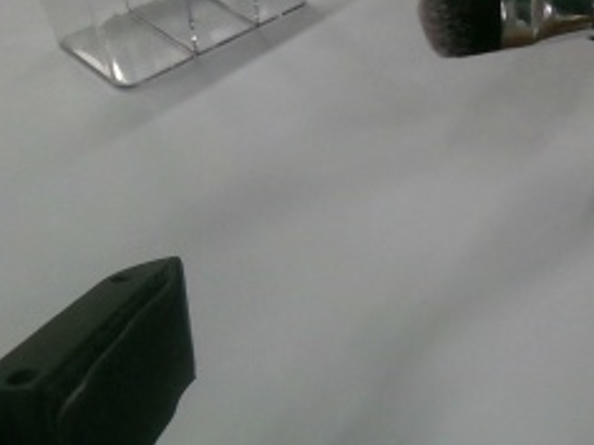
line length the spot at (436, 197) to the spot at (509, 282) (inches) = 2.0
the spot at (497, 350) depth estimate (inches) = 7.2
the spot at (44, 353) camera depth (inches) = 2.7
farthest of the spot at (33, 358) and the spot at (436, 197) = spot at (436, 197)
the spot at (509, 282) z-depth (inches) = 7.9
the spot at (81, 438) depth (from camera) (inches) = 2.6
